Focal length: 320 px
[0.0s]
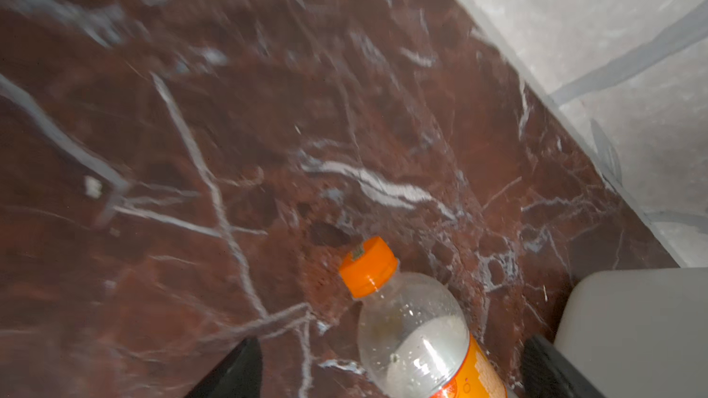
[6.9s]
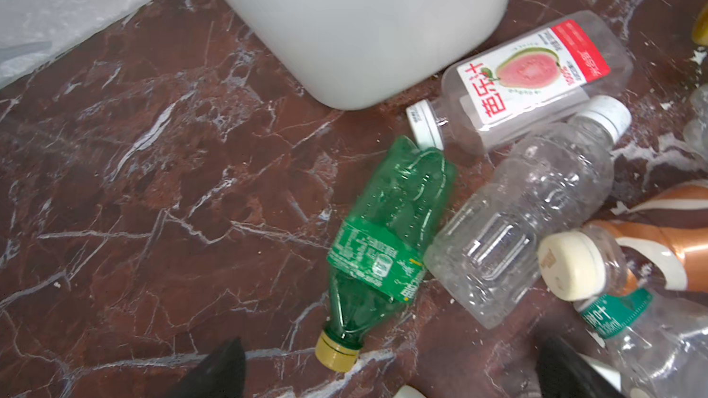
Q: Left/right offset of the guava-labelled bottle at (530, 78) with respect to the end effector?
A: 101 millimeters to the right
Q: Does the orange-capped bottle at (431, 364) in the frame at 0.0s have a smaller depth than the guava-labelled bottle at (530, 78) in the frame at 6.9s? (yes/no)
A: yes
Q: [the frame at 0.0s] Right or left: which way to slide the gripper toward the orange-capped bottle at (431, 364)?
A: right
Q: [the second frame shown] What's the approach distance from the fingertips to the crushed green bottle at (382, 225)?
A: 125 millimeters
